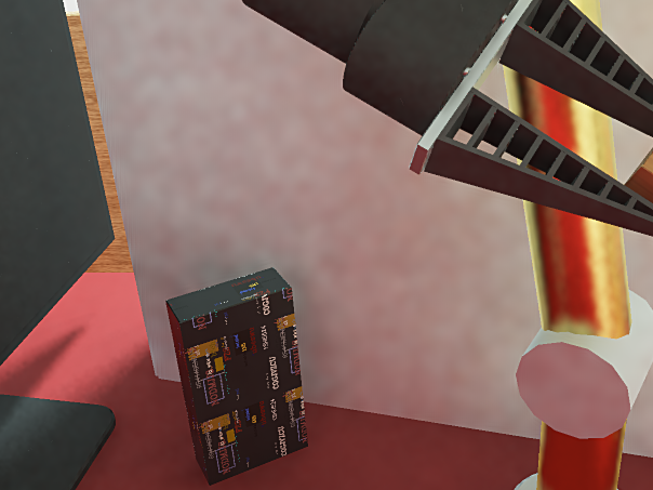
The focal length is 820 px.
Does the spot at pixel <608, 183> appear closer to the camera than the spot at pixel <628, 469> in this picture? Yes.
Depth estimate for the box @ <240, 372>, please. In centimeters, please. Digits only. 65.3
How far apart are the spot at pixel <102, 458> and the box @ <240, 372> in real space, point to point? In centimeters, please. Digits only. 17.4
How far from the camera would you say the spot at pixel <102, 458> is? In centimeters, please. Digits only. 72.8
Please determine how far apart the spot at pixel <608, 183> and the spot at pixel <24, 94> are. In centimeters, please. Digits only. 55.6
